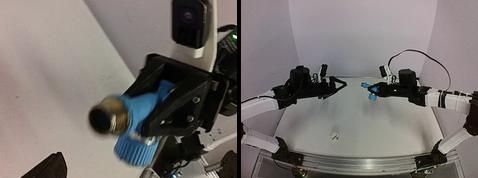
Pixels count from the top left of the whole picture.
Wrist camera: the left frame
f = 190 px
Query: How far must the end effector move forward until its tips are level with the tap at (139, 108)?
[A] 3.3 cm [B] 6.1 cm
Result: B
